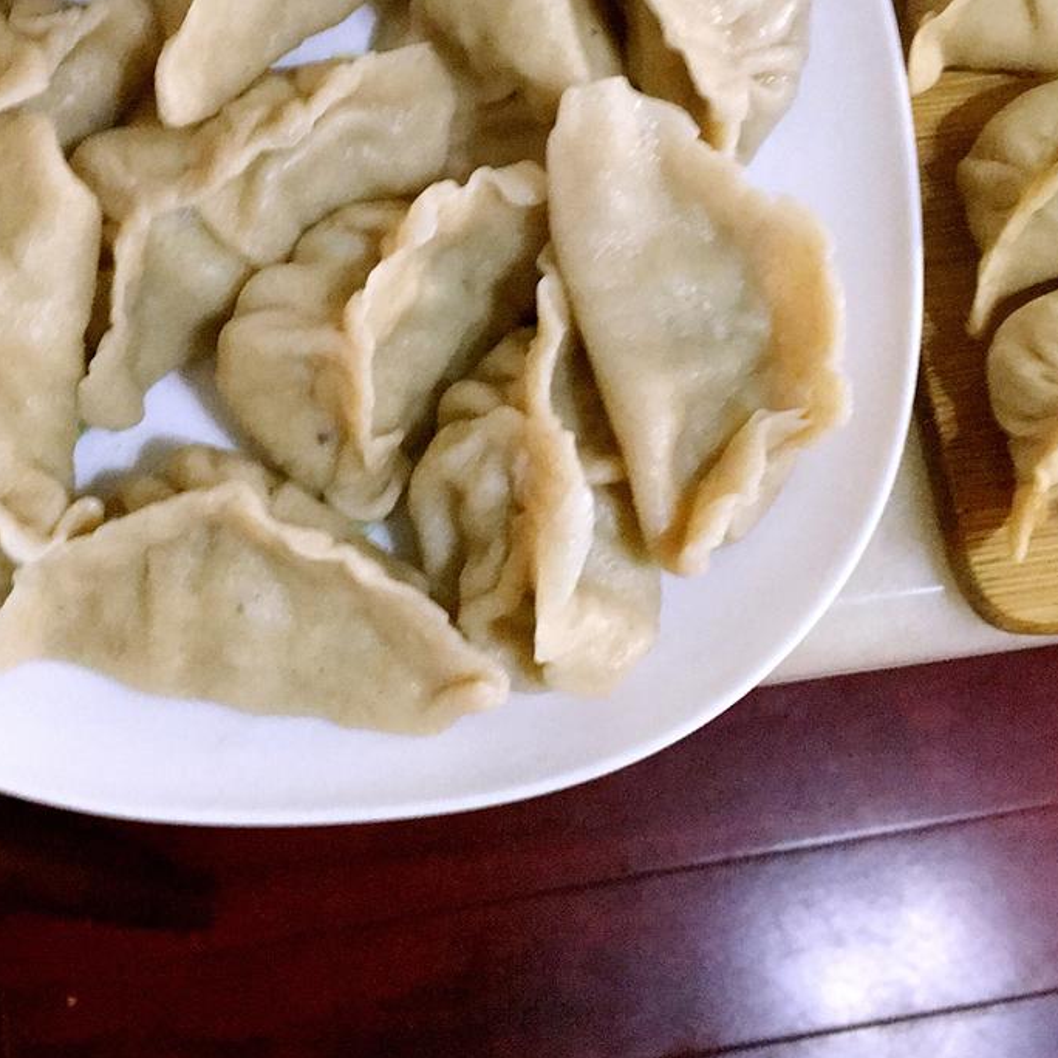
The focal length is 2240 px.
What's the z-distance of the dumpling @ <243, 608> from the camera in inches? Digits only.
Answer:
16.1
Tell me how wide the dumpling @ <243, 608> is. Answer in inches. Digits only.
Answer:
1.7
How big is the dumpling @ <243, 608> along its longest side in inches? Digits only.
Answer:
3.5
